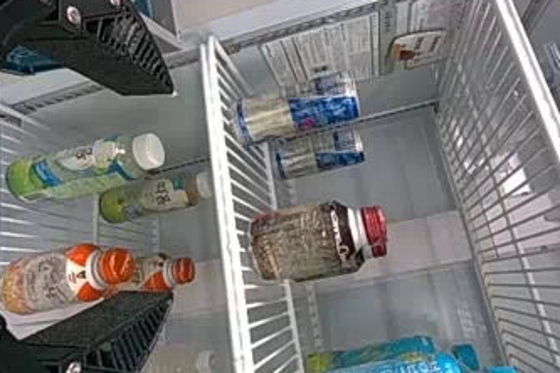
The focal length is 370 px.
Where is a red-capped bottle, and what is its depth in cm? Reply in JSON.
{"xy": [58, 279], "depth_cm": 36.6}
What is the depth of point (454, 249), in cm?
59.1
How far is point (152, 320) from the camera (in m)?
0.15
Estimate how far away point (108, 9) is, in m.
0.13
